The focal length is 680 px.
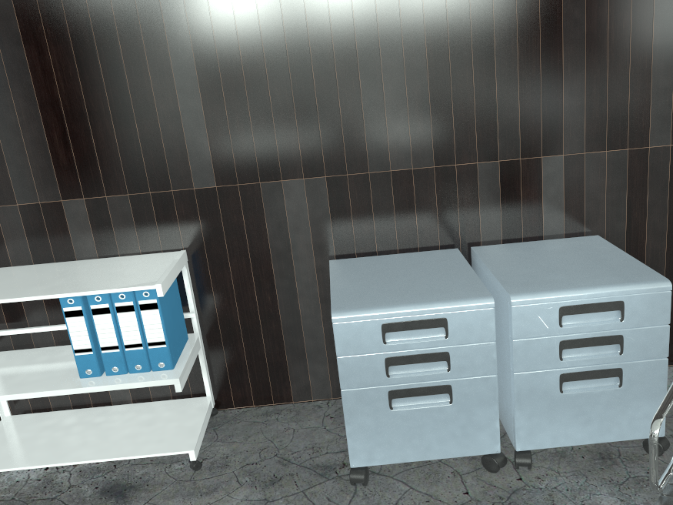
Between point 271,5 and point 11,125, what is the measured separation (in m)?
0.96

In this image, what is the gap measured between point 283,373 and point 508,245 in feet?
3.22

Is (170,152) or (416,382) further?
(170,152)

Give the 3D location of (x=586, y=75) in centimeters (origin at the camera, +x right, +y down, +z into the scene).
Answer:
(86, -61, 231)

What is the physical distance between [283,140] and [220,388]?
1000 millimetres

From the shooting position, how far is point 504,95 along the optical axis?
2.32 m

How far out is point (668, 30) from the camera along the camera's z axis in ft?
7.45

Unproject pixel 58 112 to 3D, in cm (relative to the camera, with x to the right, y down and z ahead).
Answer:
(-93, -47, 231)

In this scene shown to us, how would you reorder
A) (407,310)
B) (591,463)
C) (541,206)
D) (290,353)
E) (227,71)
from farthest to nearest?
(290,353) → (541,206) → (227,71) → (591,463) → (407,310)

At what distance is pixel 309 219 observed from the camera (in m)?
2.44

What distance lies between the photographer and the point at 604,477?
6.75ft

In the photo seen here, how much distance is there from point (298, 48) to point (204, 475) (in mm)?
1453

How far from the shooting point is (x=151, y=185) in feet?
7.85

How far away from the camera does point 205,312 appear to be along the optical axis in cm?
255

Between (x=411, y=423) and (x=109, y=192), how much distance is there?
4.24ft

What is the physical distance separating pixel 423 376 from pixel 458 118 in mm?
908

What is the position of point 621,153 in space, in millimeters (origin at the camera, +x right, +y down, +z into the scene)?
(1010, -351, 2388)

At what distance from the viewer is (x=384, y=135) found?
236 cm

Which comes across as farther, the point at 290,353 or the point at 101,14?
the point at 290,353

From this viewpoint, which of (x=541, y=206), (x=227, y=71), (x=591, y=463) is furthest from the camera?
(x=541, y=206)

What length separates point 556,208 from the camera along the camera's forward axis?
244 centimetres

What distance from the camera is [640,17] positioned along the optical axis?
2.26m

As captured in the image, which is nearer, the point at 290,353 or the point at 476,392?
the point at 476,392
